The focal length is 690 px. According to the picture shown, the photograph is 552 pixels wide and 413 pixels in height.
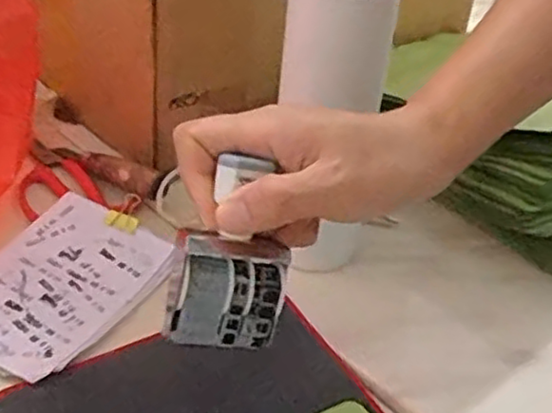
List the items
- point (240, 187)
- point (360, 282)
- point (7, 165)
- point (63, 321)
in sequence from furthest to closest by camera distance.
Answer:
1. point (7, 165)
2. point (360, 282)
3. point (63, 321)
4. point (240, 187)

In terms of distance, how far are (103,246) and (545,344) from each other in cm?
31.3

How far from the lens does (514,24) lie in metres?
0.330

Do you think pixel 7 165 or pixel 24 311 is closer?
pixel 24 311

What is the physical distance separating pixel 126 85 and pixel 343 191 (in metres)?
0.340

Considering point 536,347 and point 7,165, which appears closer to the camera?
point 536,347

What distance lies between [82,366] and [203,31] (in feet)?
0.868

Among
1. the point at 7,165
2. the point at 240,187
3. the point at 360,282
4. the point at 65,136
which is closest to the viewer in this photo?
the point at 240,187

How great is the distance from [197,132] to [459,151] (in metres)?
0.116

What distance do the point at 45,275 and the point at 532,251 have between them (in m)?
0.345

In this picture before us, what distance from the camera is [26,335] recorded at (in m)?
0.433

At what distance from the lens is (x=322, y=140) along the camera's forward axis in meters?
0.285

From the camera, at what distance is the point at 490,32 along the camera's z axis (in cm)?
33.4

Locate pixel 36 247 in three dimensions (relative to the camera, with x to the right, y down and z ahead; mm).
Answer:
(-175, 30, 495)

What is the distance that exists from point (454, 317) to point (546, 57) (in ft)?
0.712

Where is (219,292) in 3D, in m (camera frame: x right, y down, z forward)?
(-0.024, 0.036, 0.289)

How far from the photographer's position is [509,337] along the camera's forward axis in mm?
478

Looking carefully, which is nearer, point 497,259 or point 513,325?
point 513,325

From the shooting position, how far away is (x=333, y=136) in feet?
0.933

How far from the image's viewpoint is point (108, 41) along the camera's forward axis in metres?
0.545

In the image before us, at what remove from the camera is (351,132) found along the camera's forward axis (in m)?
0.287

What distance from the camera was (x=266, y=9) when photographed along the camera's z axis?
544 mm

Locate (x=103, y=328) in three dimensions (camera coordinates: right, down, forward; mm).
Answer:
(-113, 79, 446)
